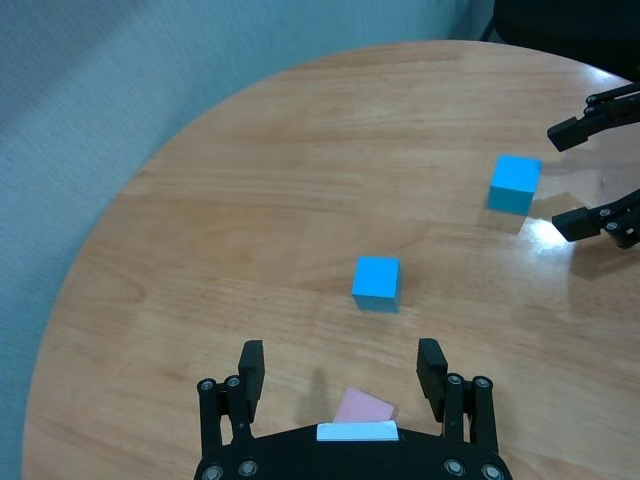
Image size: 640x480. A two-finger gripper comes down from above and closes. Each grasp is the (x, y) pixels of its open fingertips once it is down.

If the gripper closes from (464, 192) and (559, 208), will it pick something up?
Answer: Yes

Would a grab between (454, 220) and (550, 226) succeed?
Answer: No

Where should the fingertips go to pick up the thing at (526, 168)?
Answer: [[477, 185], [548, 198]]

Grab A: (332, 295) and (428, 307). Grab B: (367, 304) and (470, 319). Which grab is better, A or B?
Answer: A

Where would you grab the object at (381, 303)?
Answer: [[345, 287], [416, 292]]

